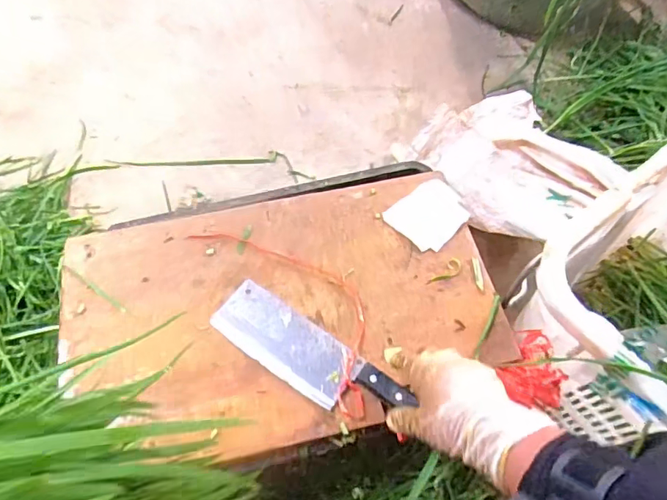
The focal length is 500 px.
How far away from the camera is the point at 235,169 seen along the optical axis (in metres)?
1.052

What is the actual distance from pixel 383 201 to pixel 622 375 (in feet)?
1.105

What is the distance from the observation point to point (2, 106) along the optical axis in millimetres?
1095

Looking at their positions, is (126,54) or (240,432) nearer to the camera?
(240,432)

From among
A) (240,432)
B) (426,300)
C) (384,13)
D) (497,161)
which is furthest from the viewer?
(384,13)

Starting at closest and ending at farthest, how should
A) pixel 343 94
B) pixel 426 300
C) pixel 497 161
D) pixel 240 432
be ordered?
pixel 240 432 → pixel 426 300 → pixel 497 161 → pixel 343 94

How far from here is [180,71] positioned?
3.856ft

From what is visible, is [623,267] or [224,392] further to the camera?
[623,267]

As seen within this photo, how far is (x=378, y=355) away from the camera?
55.5 centimetres

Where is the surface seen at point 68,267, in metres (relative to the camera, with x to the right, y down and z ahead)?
(-0.320, 0.021, 0.600)

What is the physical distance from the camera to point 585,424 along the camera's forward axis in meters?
0.639

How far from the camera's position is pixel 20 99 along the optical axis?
3.628 feet

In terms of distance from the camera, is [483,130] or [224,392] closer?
[224,392]

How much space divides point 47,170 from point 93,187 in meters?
0.108

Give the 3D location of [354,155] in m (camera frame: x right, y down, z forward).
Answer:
(0.044, -0.205, 1.074)

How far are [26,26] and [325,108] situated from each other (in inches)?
30.46

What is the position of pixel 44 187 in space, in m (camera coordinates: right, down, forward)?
(-0.570, -0.124, 0.981)

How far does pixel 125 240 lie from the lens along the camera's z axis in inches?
24.57

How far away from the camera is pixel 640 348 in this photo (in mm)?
496

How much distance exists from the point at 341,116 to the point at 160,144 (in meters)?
0.405

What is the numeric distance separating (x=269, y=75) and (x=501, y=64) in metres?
0.576

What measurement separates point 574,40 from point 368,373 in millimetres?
1125

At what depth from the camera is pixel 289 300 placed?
1.941 ft
